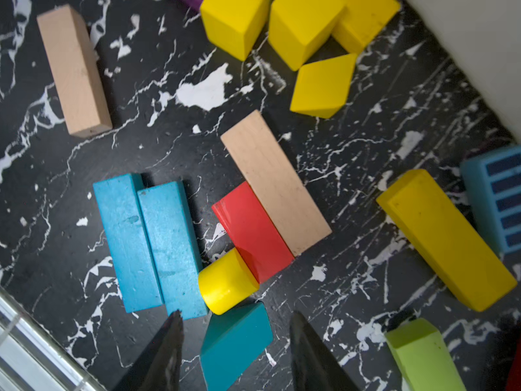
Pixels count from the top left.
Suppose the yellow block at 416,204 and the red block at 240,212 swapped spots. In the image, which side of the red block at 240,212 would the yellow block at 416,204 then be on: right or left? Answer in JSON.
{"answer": "left"}

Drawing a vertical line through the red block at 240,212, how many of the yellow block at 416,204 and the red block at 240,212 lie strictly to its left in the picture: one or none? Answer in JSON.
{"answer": "none"}

